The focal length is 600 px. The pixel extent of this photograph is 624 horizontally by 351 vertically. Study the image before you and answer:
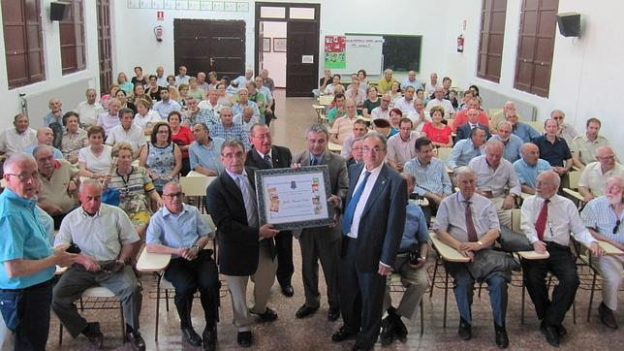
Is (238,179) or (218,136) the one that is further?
(218,136)

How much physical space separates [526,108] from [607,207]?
6080mm

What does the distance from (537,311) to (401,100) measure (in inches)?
258

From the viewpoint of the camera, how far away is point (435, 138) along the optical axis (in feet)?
26.3

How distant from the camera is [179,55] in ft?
54.4

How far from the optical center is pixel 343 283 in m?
4.11

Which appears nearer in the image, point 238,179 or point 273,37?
point 238,179

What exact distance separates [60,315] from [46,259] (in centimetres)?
106

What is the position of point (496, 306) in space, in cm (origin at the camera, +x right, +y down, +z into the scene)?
(130, 93, 427)

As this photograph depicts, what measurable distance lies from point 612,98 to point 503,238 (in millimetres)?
4537

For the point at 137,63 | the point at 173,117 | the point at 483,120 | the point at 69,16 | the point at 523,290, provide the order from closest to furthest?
the point at 523,290 < the point at 173,117 < the point at 483,120 < the point at 69,16 < the point at 137,63

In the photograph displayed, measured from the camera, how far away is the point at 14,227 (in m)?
2.93

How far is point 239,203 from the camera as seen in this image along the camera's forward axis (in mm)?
3977

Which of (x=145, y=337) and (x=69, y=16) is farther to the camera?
(x=69, y=16)

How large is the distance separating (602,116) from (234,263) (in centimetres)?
633

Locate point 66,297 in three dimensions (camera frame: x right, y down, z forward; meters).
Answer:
(-1.60, 0.79, 3.94)

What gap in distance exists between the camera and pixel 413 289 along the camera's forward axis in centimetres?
423

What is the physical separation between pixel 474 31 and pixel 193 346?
38.6 feet

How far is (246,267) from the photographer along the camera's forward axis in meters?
4.04

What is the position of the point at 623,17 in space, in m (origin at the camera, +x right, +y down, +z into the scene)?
(4.03, -2.04, 7.82)

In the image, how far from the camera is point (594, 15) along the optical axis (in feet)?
28.1

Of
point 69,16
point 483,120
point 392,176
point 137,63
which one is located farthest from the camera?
point 137,63

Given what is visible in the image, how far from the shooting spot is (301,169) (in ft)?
13.2
